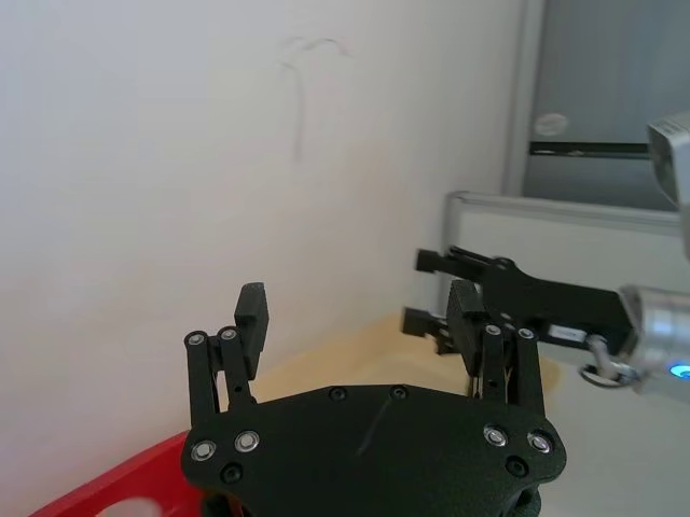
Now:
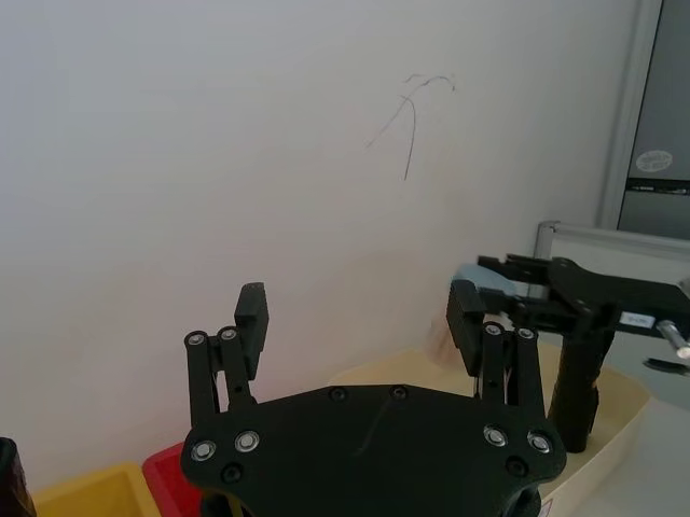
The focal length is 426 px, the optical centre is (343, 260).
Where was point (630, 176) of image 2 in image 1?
[530, 140]
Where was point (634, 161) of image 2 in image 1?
[534, 125]
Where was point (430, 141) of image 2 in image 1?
[323, 114]
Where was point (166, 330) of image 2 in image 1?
out of view
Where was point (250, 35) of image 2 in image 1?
out of view
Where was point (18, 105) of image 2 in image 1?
out of view
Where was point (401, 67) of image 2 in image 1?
[278, 27]
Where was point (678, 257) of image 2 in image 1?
[579, 220]
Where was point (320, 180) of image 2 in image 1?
[191, 167]
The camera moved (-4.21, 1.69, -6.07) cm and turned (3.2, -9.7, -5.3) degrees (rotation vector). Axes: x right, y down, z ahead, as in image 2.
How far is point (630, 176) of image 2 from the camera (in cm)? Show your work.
Match in image 1: (530, 140)
Lens distortion: small
Corrected for the turn = (530, 140) rotated by (-3.2, 9.7, 5.3) degrees = (631, 178)
Parallax in y = 178 - 176 = 2 px, too small to triangulate
Depth by eye ≈ 101.9 cm
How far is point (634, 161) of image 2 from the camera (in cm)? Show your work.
Match in image 1: (534, 125)
Lens distortion: small
Corrected for the turn = (534, 125) rotated by (-3.2, 9.7, 5.3) degrees = (637, 162)
Parallax in x = 637 - 634 = 3 px, too small to triangulate
Depth by eye ≈ 100.6 cm
